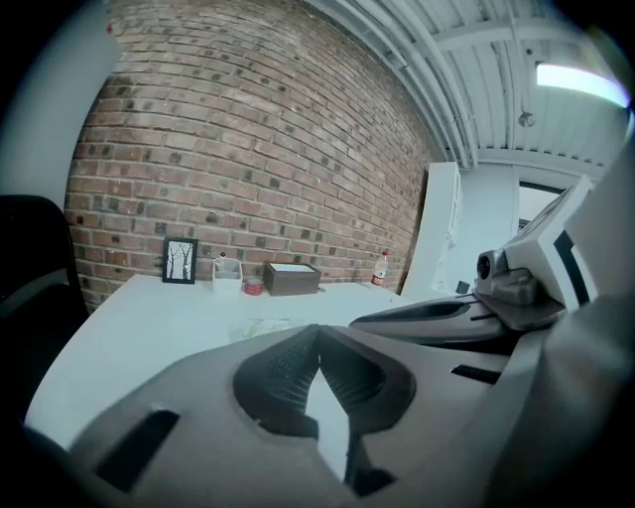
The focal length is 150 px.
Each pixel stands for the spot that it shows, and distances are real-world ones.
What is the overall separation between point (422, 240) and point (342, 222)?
888mm

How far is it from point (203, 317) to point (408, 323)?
41.8cm

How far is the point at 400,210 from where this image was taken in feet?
3.455

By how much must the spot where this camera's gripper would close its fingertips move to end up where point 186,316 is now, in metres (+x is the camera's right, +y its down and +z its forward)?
(-0.325, 0.102, 0.167)

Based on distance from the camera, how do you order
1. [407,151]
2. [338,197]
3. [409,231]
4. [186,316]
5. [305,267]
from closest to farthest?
[186,316] → [305,267] → [338,197] → [407,151] → [409,231]

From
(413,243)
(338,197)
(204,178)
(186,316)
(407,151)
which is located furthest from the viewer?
(413,243)

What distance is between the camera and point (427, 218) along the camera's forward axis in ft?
3.732

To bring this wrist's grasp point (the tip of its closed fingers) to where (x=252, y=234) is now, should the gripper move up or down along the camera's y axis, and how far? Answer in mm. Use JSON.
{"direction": "up", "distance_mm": 118}

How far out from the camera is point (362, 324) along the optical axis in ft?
0.342

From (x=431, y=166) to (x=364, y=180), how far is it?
3.200 ft

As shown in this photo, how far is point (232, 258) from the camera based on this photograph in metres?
0.512

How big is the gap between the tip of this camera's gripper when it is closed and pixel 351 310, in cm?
46.8

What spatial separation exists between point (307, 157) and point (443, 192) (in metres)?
1.233

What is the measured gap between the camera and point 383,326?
0.091 metres

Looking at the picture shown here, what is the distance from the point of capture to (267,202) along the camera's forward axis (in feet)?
1.755

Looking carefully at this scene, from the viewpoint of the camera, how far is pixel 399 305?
25.86 inches

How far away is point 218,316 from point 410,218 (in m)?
1.434

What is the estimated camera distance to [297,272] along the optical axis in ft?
1.760

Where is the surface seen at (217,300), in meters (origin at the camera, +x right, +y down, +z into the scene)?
(-0.294, 0.143, 0.384)

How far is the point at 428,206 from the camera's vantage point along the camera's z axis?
44.63 inches

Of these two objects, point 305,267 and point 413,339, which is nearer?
point 413,339

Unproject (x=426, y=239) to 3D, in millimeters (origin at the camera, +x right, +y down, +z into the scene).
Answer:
(945, -108, 1135)

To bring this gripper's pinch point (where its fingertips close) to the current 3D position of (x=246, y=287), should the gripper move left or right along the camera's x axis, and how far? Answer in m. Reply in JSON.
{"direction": "left", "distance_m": 0.246}

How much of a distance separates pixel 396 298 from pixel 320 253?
48.5 cm

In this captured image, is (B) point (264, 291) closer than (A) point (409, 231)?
Yes

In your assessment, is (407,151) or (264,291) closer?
(264,291)

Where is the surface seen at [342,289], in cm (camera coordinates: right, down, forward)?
(12.6, 18.5, 72.3)
